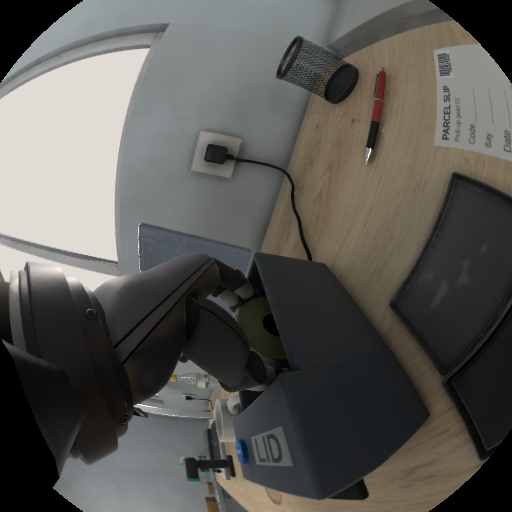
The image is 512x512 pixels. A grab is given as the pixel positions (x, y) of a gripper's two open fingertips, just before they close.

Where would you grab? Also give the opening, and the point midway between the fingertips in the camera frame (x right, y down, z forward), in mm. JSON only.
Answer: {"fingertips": [[370, 113], [390, 109]], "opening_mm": 30, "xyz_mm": [132, -154, 123]}

